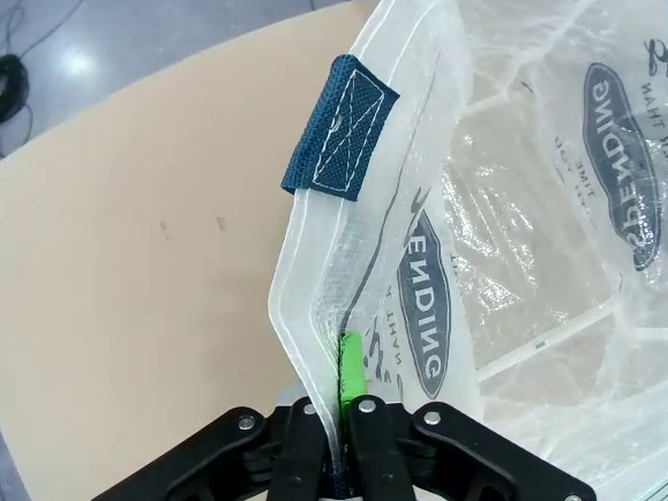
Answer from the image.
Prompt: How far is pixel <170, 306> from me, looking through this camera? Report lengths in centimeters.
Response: 37.9cm

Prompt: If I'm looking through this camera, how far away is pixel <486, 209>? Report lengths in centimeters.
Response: 35.5cm

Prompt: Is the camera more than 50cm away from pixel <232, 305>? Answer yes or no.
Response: no

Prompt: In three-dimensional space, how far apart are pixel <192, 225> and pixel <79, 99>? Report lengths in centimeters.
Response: 141.5cm

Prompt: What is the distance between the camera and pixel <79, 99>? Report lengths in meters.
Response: 1.355m

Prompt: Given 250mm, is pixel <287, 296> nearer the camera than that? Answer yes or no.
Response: yes

